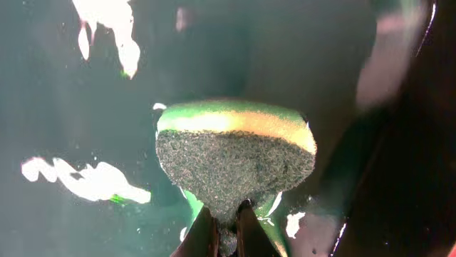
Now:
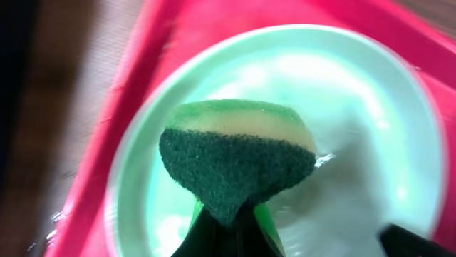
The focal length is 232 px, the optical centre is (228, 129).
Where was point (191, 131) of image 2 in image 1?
moved
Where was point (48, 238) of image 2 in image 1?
out of view
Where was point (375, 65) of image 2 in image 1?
out of view
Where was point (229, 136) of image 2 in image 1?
moved
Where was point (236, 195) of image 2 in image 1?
moved
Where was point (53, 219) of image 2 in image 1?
out of view
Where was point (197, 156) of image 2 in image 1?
moved
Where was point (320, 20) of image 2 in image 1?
out of view
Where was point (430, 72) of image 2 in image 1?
out of view
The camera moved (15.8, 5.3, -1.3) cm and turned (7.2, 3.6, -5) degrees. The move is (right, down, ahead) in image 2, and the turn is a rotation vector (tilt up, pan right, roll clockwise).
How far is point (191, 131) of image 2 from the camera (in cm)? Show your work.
Same point in image 1: it moved, so can't triangulate
Depth ≈ 7.1 cm
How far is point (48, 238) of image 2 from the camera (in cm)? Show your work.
Same point in image 1: out of view, so can't triangulate
Depth ≈ 13.6 cm
